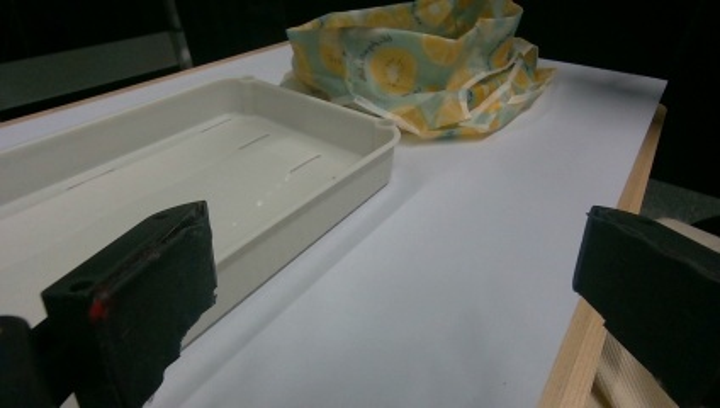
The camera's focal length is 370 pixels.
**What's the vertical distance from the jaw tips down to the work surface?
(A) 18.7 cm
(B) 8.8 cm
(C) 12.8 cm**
B

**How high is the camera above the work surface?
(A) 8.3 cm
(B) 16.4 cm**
B

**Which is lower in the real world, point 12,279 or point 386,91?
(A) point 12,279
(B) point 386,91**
A

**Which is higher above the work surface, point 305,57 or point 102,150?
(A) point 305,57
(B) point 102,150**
A

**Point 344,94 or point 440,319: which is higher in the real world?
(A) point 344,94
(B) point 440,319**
A

